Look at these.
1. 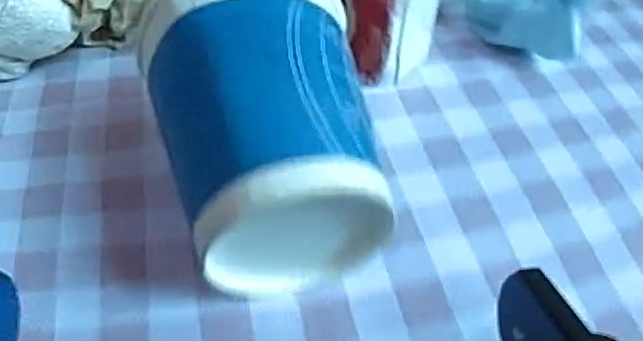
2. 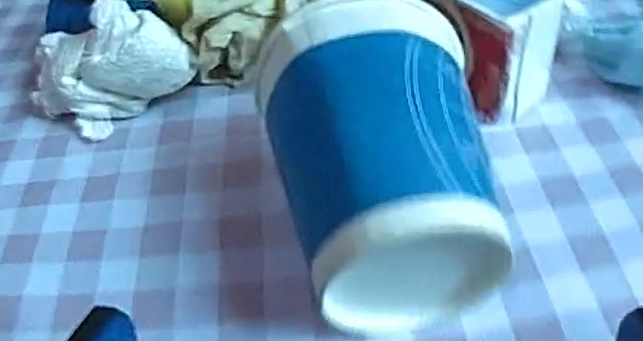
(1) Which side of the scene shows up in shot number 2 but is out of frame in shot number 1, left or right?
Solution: left
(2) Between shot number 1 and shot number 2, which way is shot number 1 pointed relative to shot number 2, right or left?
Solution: right
